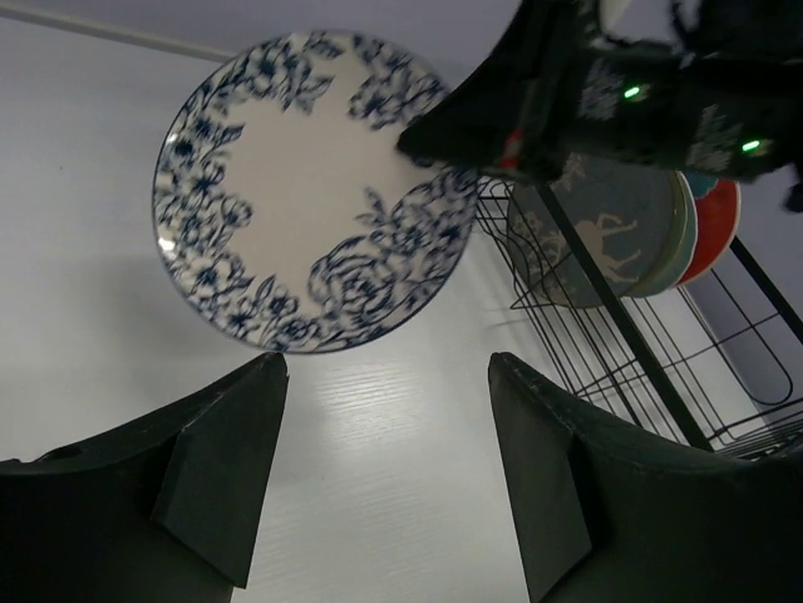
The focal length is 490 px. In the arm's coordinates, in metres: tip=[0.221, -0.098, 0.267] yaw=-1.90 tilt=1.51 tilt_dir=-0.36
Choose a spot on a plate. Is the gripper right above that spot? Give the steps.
Plate: at (308, 239)
Where the gripper would land: (242, 524)
Error right in the picture ≈ -0.007 m (measured in the arm's xy plane; from this camera angle, the point appears right of the landing spot)
Error up in the picture ≈ 0.152 m
Picture right, in the arm's axes = (cos(yaw), sin(yaw)) = (cos(-1.90), sin(-1.90)) = (-0.323, -0.946)
Picture up, in the arm's axes = (-sin(yaw), cos(yaw)) = (0.946, -0.323)
Move = error right * picture right + error up * picture up = -0.007 * (-0.323, -0.946) + 0.152 * (0.946, -0.323) = (0.146, -0.042) m
Goal = tip + move = (0.221, -0.098) + (0.146, -0.042) = (0.367, -0.140) m
Length of the move = sqrt(0.146^2 + (-0.042)^2) = 0.152 m
Lined up (within 0.02 m)? 0.152 >= 0.02, so no
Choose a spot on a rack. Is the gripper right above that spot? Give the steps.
Rack: at (643, 344)
Where the gripper would land: (242, 524)
Error right in the picture ≈ 0.277 m
Error up in the picture ≈ 0.135 m
Picture right, in the arm's axes = (cos(yaw), sin(yaw)) = (cos(-1.90), sin(-1.90)) = (-0.323, -0.946)
Picture up, in the arm's axes = (-sin(yaw), cos(yaw)) = (0.946, -0.323)
Move = error right * picture right + error up * picture up = 0.277 * (-0.323, -0.946) + 0.135 * (0.946, -0.323) = (0.038, -0.306) m
Goal = tip + move = (0.221, -0.098) + (0.038, -0.306) = (0.259, -0.404) m
Length of the move = sqrt(0.038^2 + (-0.306)^2) = 0.308 m
Lined up (within 0.02 m)? 0.308 >= 0.02, so no
